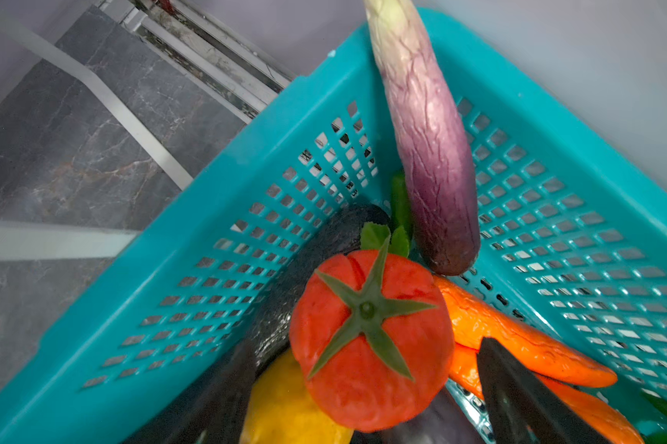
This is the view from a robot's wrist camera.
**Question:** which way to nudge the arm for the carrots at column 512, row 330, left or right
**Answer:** Right

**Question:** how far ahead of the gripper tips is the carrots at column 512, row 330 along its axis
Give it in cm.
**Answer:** 5.0 cm

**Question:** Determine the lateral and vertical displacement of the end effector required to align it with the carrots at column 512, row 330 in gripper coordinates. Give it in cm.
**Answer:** Right: 9.4 cm; down: 5.1 cm

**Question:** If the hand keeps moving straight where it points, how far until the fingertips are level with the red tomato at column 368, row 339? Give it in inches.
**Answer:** 0.3 in

